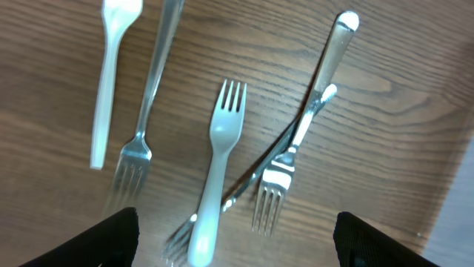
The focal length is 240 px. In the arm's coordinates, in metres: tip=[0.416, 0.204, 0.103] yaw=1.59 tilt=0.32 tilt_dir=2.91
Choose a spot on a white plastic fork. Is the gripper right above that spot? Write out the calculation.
White plastic fork: pixel (227, 116)
Spot straight below the gripper: (226, 156)
Error right in the picture ≈ 0.001 m
Error up in the picture ≈ 0.033 m
Picture right, in the arm's axes = (cos(yaw), sin(yaw)) = (cos(1.59), sin(1.59)) = (-0.019, 1.000)
Picture up, in the arm's axes = (-sin(yaw), cos(yaw)) = (-1.000, -0.019)
Move = error right * picture right + error up * picture up = 0.001 * (-0.019, 1.000) + 0.033 * (-1.000, -0.019) = (-0.033, 0.000) m
Target = tip + move = (0.416, 0.204) + (-0.033, 0.000) = (0.383, 0.204) m
Length of the move = sqrt((-0.033)^2 + 0.000^2) = 0.033 m
Lined up (within 0.02 m)? 0.033 >= 0.02, so no
